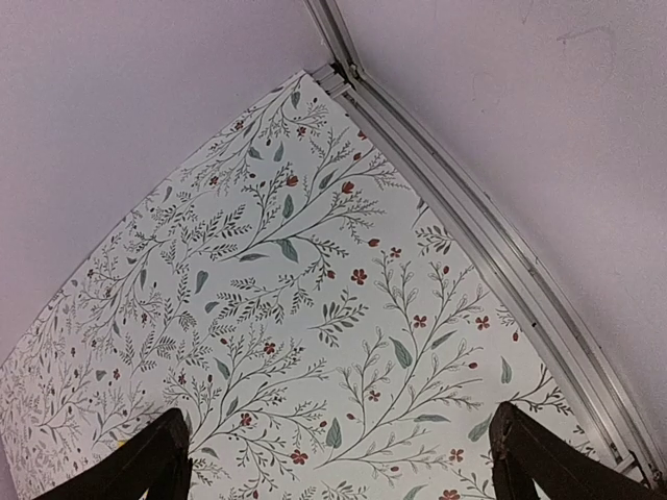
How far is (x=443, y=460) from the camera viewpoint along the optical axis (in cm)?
29.2

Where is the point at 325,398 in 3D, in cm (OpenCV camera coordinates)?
(-1.0, 15.5, 34.7)

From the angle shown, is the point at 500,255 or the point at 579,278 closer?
the point at 579,278

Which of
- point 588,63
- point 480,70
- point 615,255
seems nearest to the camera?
point 588,63

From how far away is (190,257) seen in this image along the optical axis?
1.493ft

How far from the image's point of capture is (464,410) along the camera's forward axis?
30.1cm

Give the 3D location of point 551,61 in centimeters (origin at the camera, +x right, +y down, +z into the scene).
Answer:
(12.1, -10.4, 15.5)

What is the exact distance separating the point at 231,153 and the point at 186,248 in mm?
149

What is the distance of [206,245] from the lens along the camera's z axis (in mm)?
450

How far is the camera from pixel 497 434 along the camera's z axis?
0.087 meters

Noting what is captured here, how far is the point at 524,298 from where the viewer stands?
1.063 feet

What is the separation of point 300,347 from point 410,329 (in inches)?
4.64

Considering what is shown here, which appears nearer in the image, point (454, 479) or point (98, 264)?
point (454, 479)

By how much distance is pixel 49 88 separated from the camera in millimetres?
296

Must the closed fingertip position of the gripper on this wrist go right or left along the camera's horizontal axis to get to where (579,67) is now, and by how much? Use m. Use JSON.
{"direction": "right", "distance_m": 0.125}

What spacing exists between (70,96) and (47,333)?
48.8 cm

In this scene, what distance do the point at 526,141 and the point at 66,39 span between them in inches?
18.50

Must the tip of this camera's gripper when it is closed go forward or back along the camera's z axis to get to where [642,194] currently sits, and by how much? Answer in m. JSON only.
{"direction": "forward", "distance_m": 0.053}

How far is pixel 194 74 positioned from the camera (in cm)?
40.5

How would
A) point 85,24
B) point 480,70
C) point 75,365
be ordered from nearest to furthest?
point 480,70
point 85,24
point 75,365

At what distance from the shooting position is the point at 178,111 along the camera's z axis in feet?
1.439

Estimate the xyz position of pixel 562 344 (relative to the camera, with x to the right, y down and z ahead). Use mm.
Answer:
(225, 95, 295)

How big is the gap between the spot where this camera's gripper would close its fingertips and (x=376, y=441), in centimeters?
26.7

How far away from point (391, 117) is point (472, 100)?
182 millimetres

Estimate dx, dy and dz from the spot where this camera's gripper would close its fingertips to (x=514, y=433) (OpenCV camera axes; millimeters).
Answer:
(46, -4, -16)

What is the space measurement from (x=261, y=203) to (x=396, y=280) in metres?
0.197

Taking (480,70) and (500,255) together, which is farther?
(500,255)
